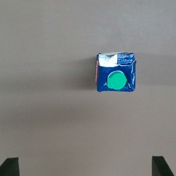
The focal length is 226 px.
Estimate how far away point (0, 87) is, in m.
0.599
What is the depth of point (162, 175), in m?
0.124
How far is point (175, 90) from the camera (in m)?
0.603
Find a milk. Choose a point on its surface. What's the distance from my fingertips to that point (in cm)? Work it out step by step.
Where the fingertips would meet: pixel (85, 160), depth ≈ 16.4 cm
Milk: pixel (116, 72), depth ≈ 39.3 cm
Ahead = object depth - fingertip depth = 39.3 - 16.4 = 22.9 cm
Right of the fingertips ≈ 3.9 cm
Down from the fingertips ≈ -7.0 cm
Straight-line distance = √(ahead² + right² + down²) = √(22.9² + 3.9² + (-7.0)²) = 24.3 cm
